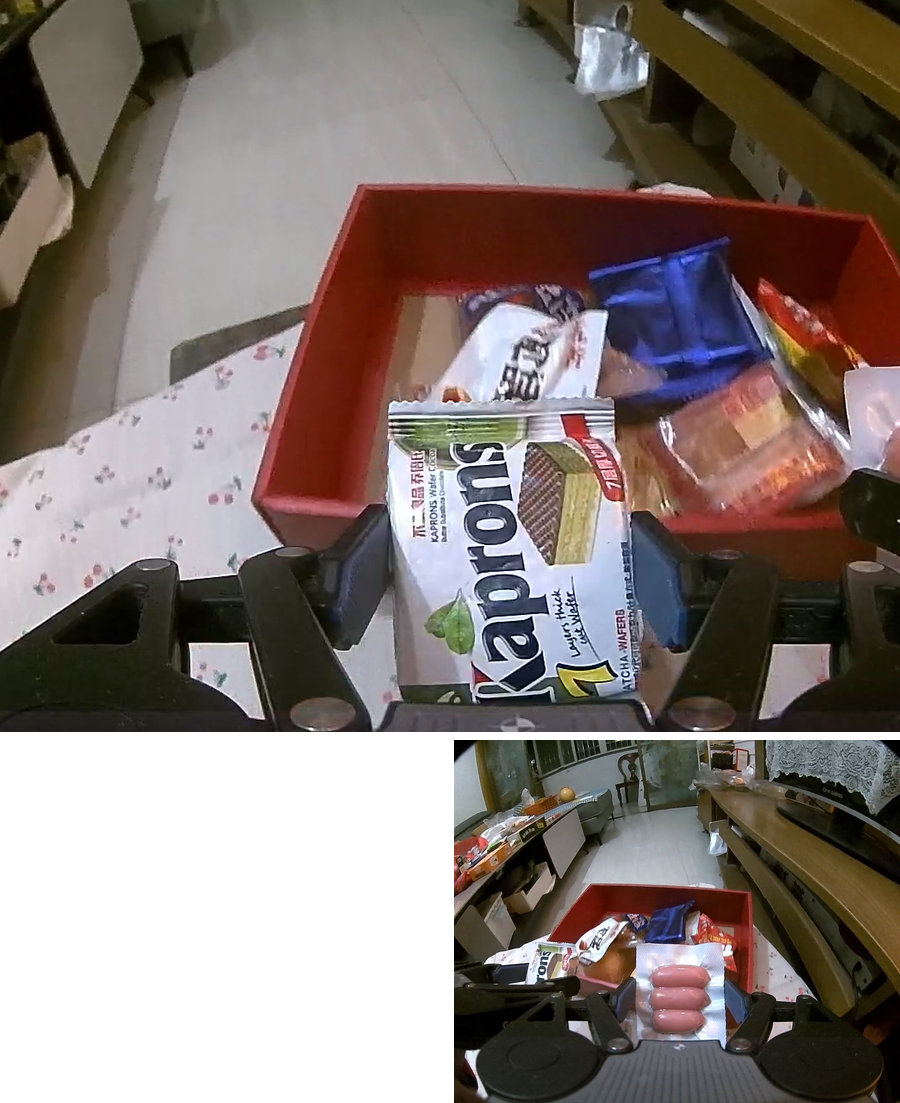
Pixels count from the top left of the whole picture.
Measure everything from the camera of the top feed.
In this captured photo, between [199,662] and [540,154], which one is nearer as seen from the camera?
[199,662]

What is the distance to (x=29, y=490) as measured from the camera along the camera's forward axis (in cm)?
29.3

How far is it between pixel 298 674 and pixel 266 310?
0.774 m

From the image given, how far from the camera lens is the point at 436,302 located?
361 mm

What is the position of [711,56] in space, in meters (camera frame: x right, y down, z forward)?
(0.250, -0.309, 0.546)

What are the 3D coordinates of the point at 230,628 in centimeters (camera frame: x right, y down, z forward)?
(-3.6, 4.2, 9.4)

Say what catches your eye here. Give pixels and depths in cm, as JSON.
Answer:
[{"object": "cherry-print cloth", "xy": [89, 485], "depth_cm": 29.5}, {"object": "red box", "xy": [605, 209], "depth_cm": 31.8}]

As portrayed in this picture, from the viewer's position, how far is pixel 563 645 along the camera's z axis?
0.132m

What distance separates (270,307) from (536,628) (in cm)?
73.1

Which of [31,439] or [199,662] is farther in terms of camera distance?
[31,439]

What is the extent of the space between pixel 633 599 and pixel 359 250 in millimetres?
223

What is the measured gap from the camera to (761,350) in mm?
257

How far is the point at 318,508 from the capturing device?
209 millimetres

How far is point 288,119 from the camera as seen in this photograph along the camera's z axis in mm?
1159

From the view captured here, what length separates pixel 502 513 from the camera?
0.476 feet

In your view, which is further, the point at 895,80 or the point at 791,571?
the point at 895,80

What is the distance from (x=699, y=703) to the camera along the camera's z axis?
0.059 m

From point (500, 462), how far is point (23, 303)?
74.9 centimetres
